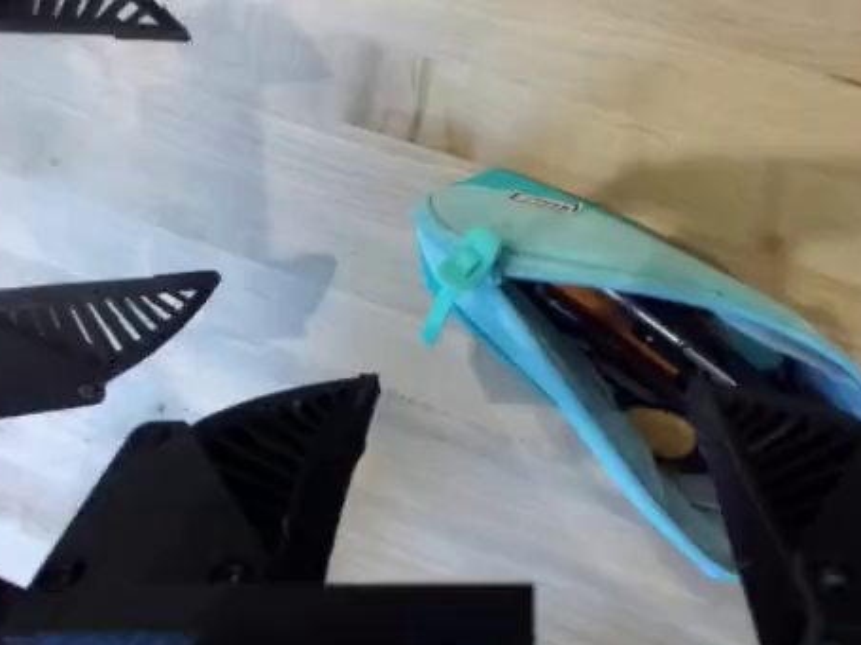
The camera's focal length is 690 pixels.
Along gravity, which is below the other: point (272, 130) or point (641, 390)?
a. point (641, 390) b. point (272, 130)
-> b. point (272, 130)
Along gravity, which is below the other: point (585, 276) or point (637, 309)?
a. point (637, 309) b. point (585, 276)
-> a. point (637, 309)
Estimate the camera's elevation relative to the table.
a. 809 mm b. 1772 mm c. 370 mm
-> c. 370 mm
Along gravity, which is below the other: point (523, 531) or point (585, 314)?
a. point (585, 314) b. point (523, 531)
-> b. point (523, 531)
